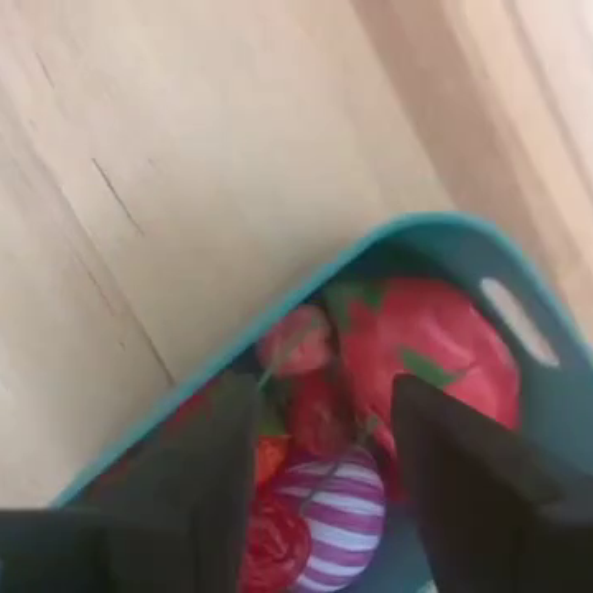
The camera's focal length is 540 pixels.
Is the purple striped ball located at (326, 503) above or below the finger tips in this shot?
The purple striped ball located at (326, 503) appears below the finger tips in the shot.

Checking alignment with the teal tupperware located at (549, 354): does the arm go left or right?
Should be right.

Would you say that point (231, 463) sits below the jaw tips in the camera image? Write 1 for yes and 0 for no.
1.

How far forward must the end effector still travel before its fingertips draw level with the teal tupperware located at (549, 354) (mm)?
Still 33 mm.

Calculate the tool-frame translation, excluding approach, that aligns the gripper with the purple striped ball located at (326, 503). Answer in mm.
Move 1 mm to the right and 46 mm down.

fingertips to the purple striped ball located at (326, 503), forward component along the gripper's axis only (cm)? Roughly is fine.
2 cm more.

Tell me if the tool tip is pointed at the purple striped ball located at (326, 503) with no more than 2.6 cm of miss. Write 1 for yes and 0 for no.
0

